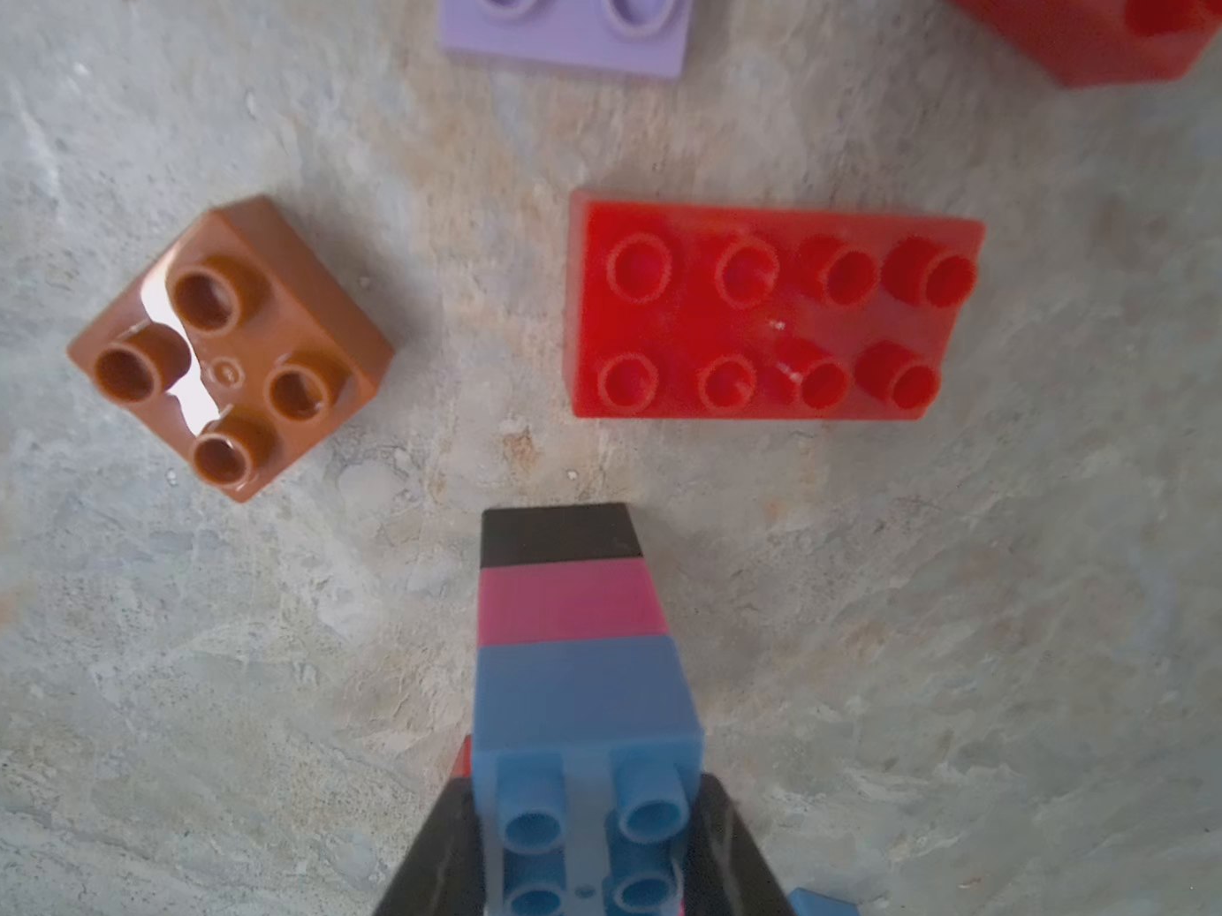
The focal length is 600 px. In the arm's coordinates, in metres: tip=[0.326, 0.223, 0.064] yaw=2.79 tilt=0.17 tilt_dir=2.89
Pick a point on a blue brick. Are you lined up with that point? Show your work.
Blue brick: at (588, 730)
Spot straight below the gripper: (580, 802)
Offset right in the image ≈ 0.001 m
Offset up in the image ≈ 0.021 m
Image right, in the arm's axes = (cos(yaw), sin(yaw)) = (cos(2.79), sin(2.79)) = (-0.939, 0.344)
Image up, in the arm's axes = (-sin(yaw), cos(yaw)) = (-0.344, -0.939)
Move = offset right × image right + offset up × image up = 0.001 × (-0.939, 0.344) + 0.021 × (-0.344, -0.939) = (-0.008, -0.019) m
Target = tip + move = (0.326, 0.223) + (-0.008, -0.019) = (0.318, 0.204) m
Length of the move = √((-0.008)² + (-0.019)²) = 0.021 m
Lined up (within 0.02 m)? 0.021 ≥ 0.02, so no
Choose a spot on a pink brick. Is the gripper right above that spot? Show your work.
Pink brick: at (581, 598)
Spot straight below the gripper: (580, 802)
Offset right in the image ≈ 0.004 m
Offset up in the image ≈ 0.022 m
Image right, in the arm's axes = (cos(yaw), sin(yaw)) = (cos(2.79), sin(2.79)) = (-0.939, 0.344)
Image up, in the arm's axes = (-sin(yaw), cos(yaw)) = (-0.344, -0.939)
Move = offset right × image right + offset up × image up = 0.004 × (-0.939, 0.344) + 0.022 × (-0.344, -0.939) = (-0.011, -0.019) m
Target = tip + move = (0.326, 0.223) + (-0.011, -0.019) = (0.315, 0.204) m
Length of the move = √((-0.011)² + (-0.019)²) = 0.022 m
Lined up (within 0.02 m)? 0.022 ≥ 0.02, so no
